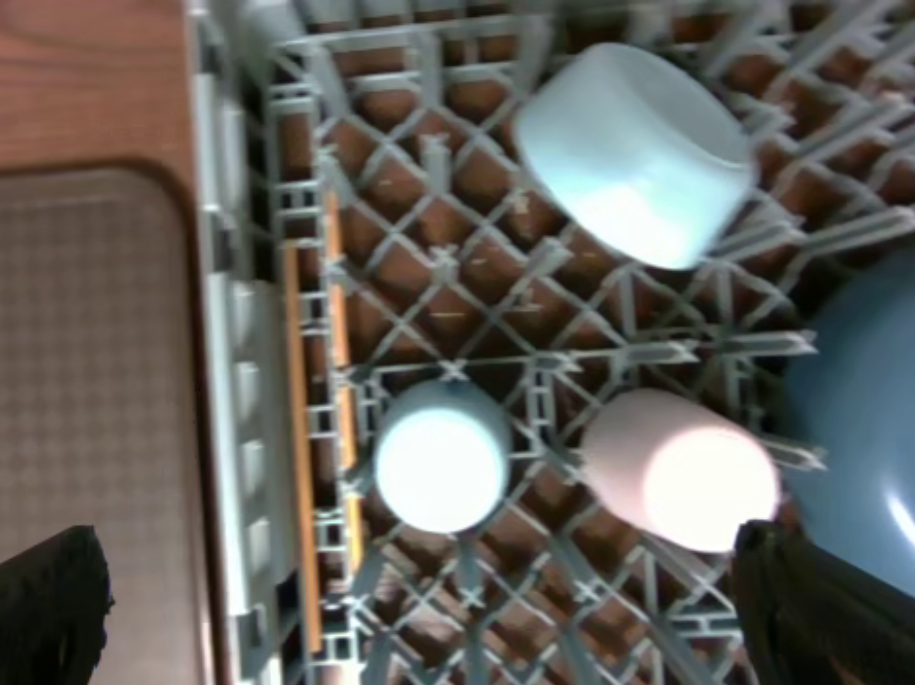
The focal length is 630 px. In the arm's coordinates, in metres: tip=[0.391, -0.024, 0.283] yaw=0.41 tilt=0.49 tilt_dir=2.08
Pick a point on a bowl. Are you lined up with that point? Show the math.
Bowl: at (633, 150)
Going straight down, the gripper lands at: (427, 451)
Gap right in the picture ≈ 0.085 m
Gap up in the picture ≈ 0.127 m
Picture right, in the arm's axes = (cos(yaw), sin(yaw)) = (cos(0.41), sin(0.41)) = (0.917, 0.399)
Picture up, in the arm's axes = (-sin(yaw), cos(yaw)) = (-0.399, 0.917)
Move = gap right · picture right + gap up · picture up = 0.085 · (0.917, 0.399) + 0.127 · (-0.399, 0.917) = (0.027, 0.150) m
Goal = tip + move = (0.391, -0.024) + (0.027, 0.150) = (0.418, 0.126) m
Length of the move = √(0.027² + 0.150²) = 0.152 m
Lined up (within 0.02 m)? 0.152 ≥ 0.02, so no
